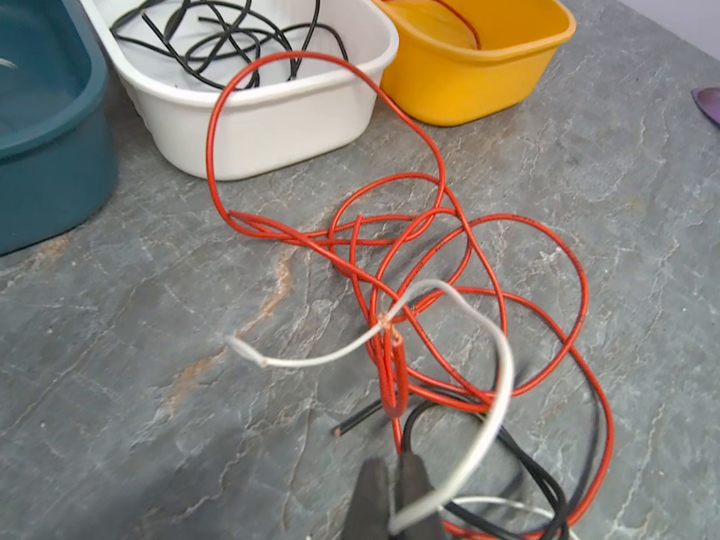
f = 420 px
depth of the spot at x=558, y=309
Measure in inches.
9.5

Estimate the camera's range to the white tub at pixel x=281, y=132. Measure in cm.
23.8

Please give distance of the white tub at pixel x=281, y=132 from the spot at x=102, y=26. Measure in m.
0.100

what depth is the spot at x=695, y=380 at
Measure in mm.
229

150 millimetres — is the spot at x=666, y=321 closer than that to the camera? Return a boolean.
false

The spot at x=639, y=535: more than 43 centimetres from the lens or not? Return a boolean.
false

